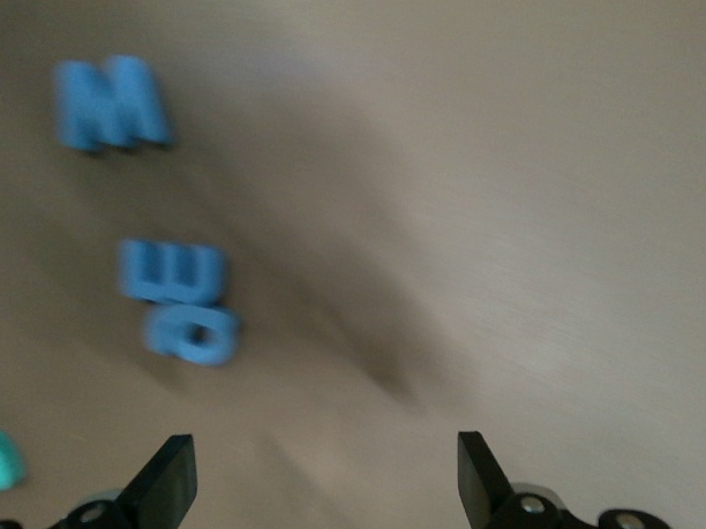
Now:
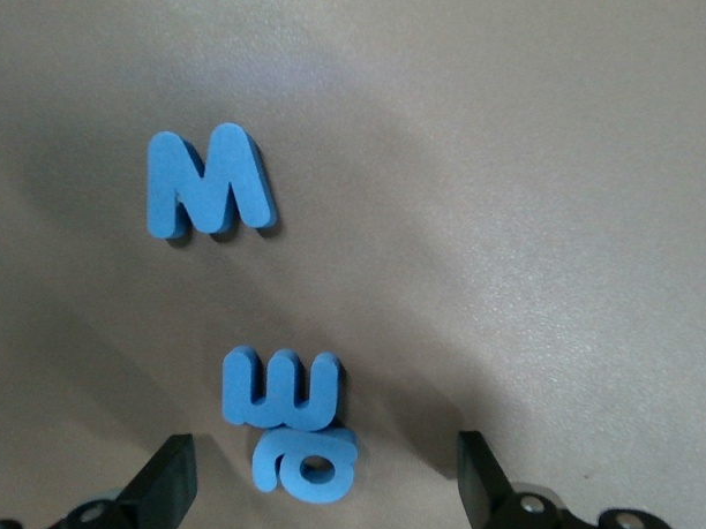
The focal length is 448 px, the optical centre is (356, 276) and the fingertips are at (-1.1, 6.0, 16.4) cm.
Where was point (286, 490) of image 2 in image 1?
[173, 350]
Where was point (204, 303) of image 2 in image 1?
[106, 198]
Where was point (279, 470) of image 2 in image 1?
[166, 334]
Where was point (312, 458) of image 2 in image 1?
[196, 326]
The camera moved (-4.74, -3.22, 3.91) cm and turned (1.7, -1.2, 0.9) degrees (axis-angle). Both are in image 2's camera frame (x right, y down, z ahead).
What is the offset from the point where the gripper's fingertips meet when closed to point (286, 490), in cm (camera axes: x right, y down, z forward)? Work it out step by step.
Match in image 1: (173, 350)
Lens distortion: small
Corrected for the turn = (173, 350) rotated by (-1.7, 1.2, -0.9) degrees = (184, 366)
Parallax in y = 366 - 490 = -124 px
Pixels from centre = 366 - 276 = 90 px
Depth = (focal length * move down - pixels from centre * move ahead) / parallax = (448 * (-3.22) - 90 * 3.91) / (-124) = (-1442.56 - 351.9) / (-124) = -1794.46 / (-124) = 14.5 cm
Right of the camera = (x - centre x) * depth / focal length = (286 - 356) * 14.5 / 448 = -2.3 cm
Down from the camera = (y - centre y) * depth / focal length = (490 - 276) * 14.5 / 448 = 6.9 cm
From the fingertips = (right, down, depth) - fingertips = (-2.3, 6.9, 14.5) - (-1.1, 6.0, 16.4) = (-1.2, 0.9, -1.9) cm
Would closing now pinch that exact spot? yes
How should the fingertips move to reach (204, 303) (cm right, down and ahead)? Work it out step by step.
Match in image 1: (106, 198)
Lens distortion: small
Corrected for the turn = (106, 198) rotated by (-1.7, 1.2, -0.9) degrees = (118, 216)
Parallax in y = 216 - 303 = -87 px
Pixels from centre = 216 - 276 = -60 px
Depth = (focal length * move down - pixels from centre * move ahead) / parallax = (448 * (-3.22) - (-60) * 3.91) / (-87) = (-1442.56 - (-234.6)) / (-87) = -1207.96 / (-87) = 13.9 cm
Right of the camera = (x - centre x) * depth / focal length = (204 - 356) * 13.9 / 448 = -4.7 cm
Down from the camera = (y - centre y) * depth / focal length = (303 - 276) * 13.9 / 448 = 0.8 cm
From the fingertips = (right, down, depth) - fingertips = (-4.7, 0.8, 13.9) - (-1.1, 6.0, 16.4) = (-3.6, -5.2, -2.5) cm
Would closing now pinch that exact spot? no
